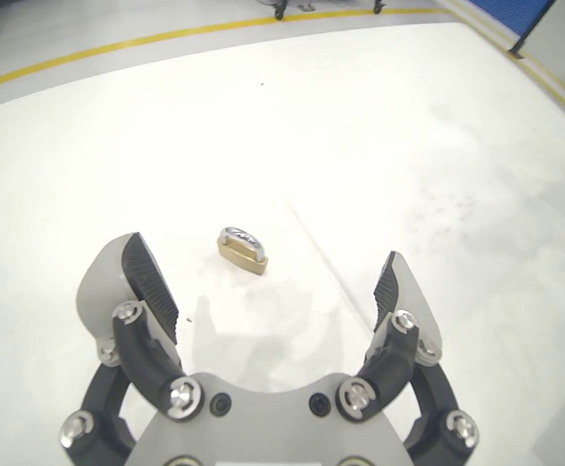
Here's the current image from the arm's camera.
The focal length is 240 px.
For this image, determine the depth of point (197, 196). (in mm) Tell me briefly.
The camera is 244 millimetres from point (197, 196).

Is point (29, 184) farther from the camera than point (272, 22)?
No

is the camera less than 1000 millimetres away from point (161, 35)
No

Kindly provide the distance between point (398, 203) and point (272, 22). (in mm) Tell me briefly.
Looks like 2188 millimetres.

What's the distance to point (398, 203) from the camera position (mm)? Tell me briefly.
Looks like 274 millimetres.

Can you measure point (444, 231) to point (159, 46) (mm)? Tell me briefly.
Around 2017 millimetres.

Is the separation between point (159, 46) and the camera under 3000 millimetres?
Yes

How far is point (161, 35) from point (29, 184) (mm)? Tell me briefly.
Best guess: 1962 millimetres.

